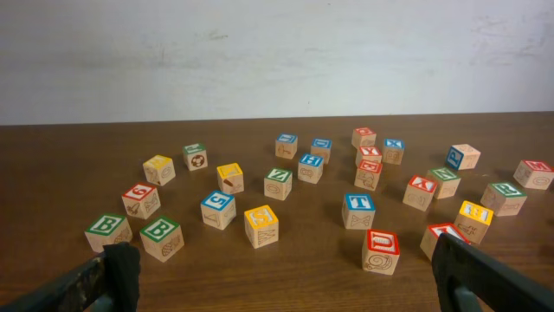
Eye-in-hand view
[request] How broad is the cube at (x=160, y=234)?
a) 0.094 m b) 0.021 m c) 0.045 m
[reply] c
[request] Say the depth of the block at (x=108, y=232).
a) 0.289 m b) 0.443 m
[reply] a
